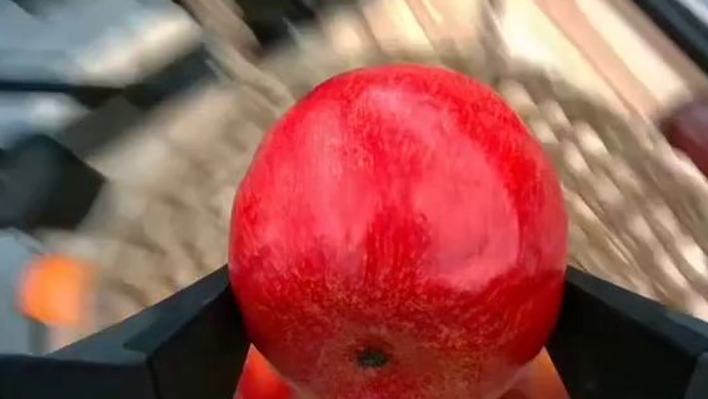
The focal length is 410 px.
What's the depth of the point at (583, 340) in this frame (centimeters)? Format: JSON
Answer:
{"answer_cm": 8.3}
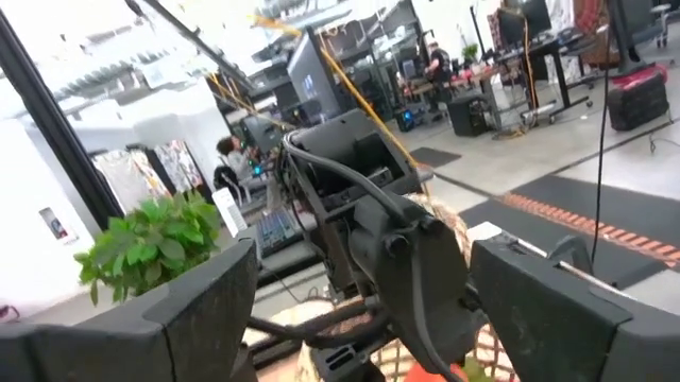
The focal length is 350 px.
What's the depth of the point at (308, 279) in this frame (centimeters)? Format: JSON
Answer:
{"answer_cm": 103.1}
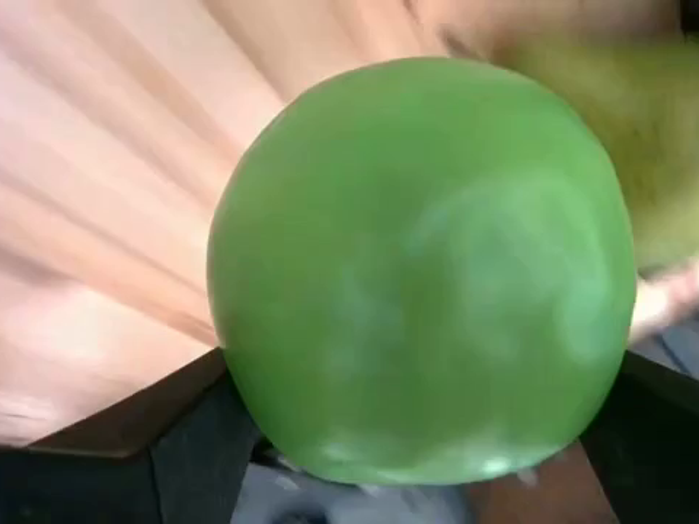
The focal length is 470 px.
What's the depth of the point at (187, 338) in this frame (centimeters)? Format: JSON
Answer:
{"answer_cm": 24.0}
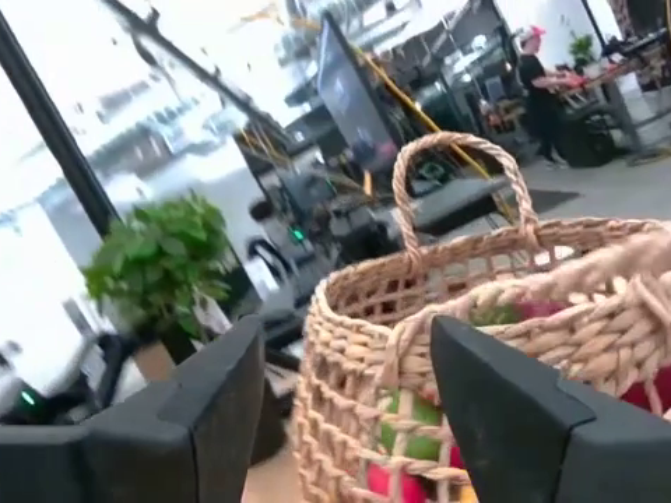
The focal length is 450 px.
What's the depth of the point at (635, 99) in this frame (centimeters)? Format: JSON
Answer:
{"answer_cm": 450.5}
